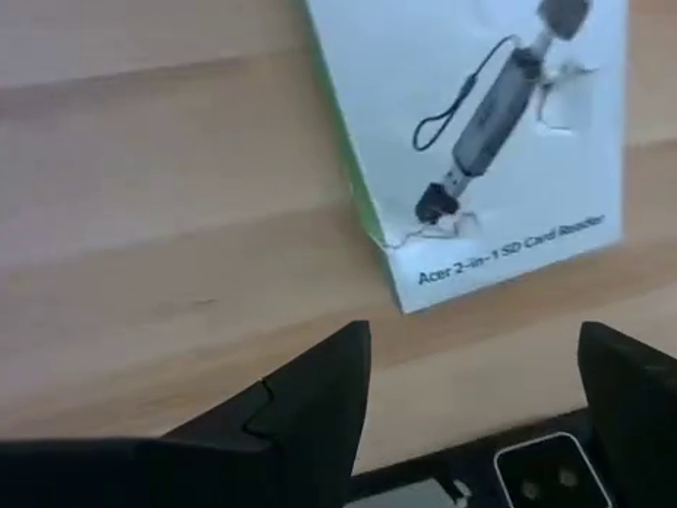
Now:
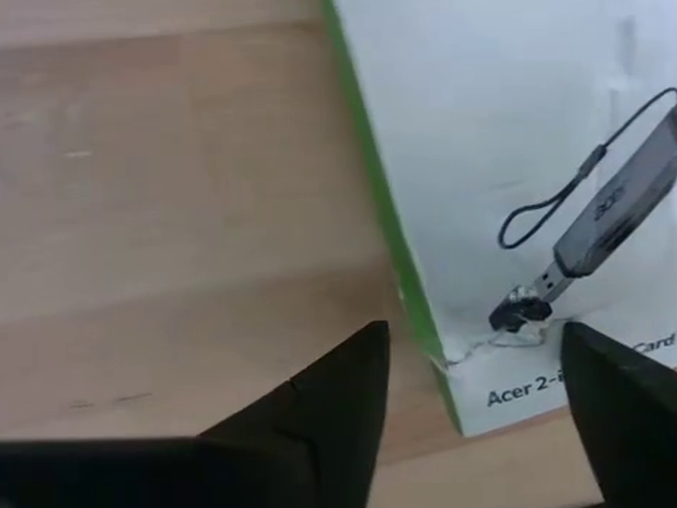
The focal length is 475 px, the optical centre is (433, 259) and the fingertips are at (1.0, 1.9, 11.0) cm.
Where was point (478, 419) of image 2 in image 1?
[413, 296]
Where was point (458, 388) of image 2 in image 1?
[396, 268]
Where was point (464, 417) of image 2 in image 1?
[402, 294]
